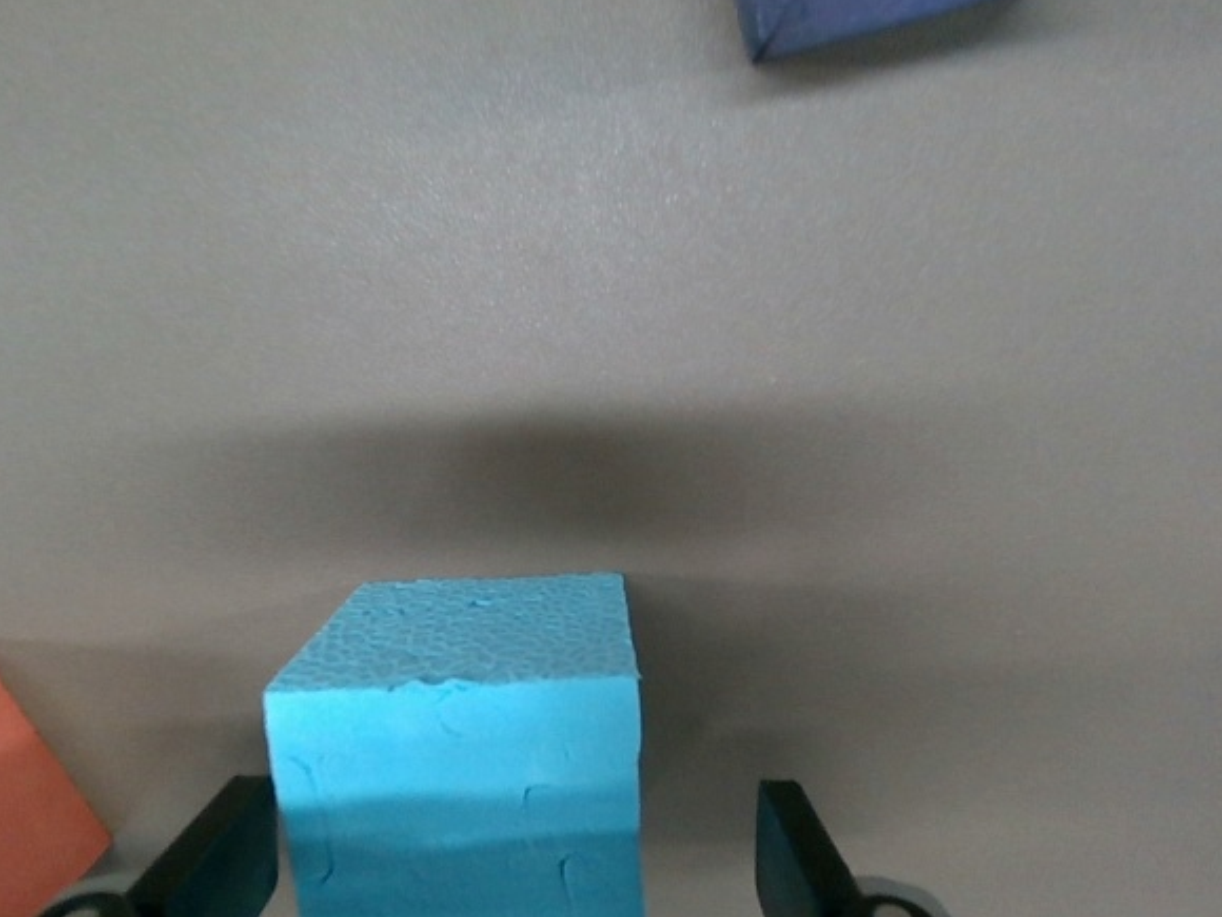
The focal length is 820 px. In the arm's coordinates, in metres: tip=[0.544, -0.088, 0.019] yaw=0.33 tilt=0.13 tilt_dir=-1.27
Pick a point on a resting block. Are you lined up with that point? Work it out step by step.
Resting block: pixel (454, 724)
Spot straight below the gripper: (519, 798)
Offset right in the image: about -0.007 m
Offset up in the image: about 0.034 m
Image right, in the arm's axes = (cos(yaw), sin(yaw)) = (cos(0.33), sin(0.33)) = (0.946, 0.324)
Image up, in the arm's axes = (-sin(yaw), cos(yaw)) = (-0.324, 0.946)
Move = offset right * image right + offset up * image up = -0.007 * (0.946, 0.324) + 0.034 * (-0.324, 0.946) = (-0.018, 0.030) m
Goal = tip + move = (0.544, -0.088) + (-0.018, 0.030) = (0.526, -0.058) m
Distance to move = sqrt((-0.018)^2 + 0.030^2) = 0.035 m
Lined up (within 0.02 m)? 0.035 >= 0.02, so no
